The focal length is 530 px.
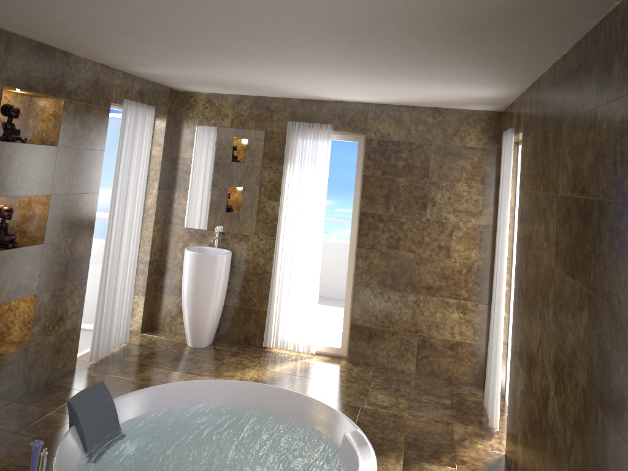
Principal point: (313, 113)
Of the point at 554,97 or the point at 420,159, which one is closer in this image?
the point at 554,97

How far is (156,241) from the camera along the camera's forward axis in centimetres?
549

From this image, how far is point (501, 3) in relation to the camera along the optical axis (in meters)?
2.05

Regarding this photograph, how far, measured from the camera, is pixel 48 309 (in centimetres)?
397

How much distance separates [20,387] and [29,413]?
10.5 inches

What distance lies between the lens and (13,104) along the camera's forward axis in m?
3.87

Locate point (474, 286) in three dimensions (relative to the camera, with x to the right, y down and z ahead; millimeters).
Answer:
(1478, 1596, 4886)

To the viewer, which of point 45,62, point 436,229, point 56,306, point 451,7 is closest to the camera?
point 451,7

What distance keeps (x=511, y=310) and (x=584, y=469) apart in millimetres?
2750

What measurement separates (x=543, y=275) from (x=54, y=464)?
106 inches

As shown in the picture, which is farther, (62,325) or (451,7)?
(62,325)

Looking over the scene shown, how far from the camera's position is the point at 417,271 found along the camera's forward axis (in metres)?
5.01

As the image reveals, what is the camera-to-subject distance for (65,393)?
3881 mm

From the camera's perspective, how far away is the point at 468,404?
171 inches

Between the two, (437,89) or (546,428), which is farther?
(437,89)

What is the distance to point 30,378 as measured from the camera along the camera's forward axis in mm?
3838

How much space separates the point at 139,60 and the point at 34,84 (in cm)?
75

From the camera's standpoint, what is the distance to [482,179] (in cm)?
498

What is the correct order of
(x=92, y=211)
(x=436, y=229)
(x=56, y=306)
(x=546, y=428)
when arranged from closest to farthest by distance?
(x=546, y=428) → (x=56, y=306) → (x=92, y=211) → (x=436, y=229)

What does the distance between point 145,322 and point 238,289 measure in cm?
101

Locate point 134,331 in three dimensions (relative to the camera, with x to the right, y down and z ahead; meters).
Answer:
(-1.81, 2.19, 5.32)

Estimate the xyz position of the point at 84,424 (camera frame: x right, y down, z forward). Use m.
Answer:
(-1.33, 1.80, 3.06)

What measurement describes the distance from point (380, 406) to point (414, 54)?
2.85m
